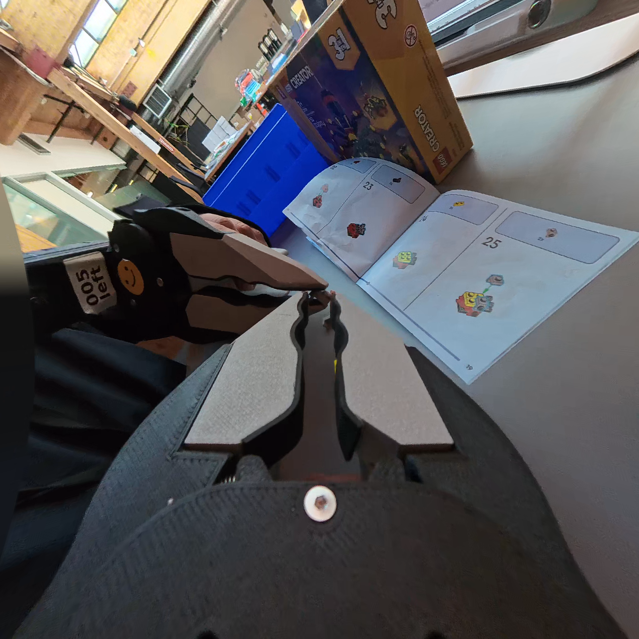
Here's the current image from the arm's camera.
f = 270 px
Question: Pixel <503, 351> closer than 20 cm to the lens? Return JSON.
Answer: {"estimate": true}

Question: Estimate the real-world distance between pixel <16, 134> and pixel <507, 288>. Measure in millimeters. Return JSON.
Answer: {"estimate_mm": 5977}

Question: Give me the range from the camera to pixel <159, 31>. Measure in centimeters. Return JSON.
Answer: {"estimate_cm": 491.3}

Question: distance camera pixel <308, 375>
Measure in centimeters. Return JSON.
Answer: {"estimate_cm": 22.5}

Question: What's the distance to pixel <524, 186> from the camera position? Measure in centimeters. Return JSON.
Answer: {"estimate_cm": 17.8}

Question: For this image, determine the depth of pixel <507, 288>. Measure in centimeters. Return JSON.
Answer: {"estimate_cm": 15.0}

